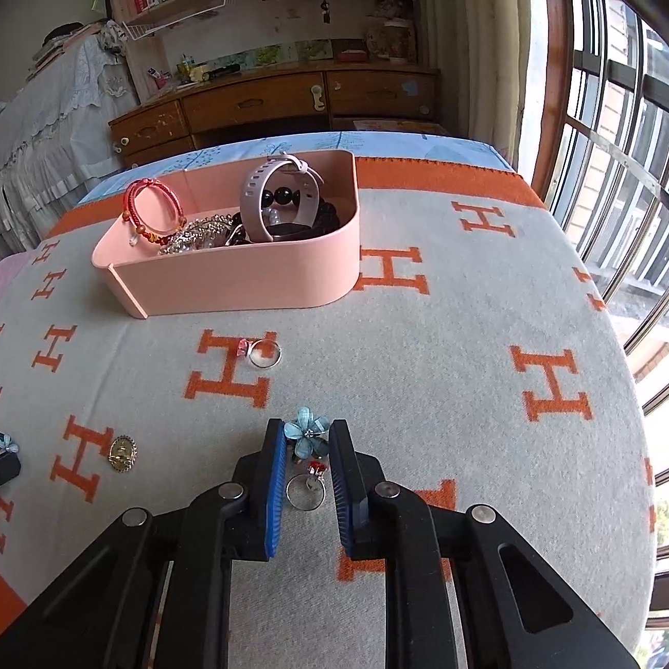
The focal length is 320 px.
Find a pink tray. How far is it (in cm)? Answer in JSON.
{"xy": [310, 273], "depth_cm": 15.9}
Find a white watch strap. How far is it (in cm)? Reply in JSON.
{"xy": [310, 182], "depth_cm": 20.3}
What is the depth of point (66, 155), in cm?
82.3
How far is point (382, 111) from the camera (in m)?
0.748
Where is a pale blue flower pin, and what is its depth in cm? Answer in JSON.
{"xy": [306, 430], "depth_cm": 12.5}
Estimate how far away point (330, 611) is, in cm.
9.4
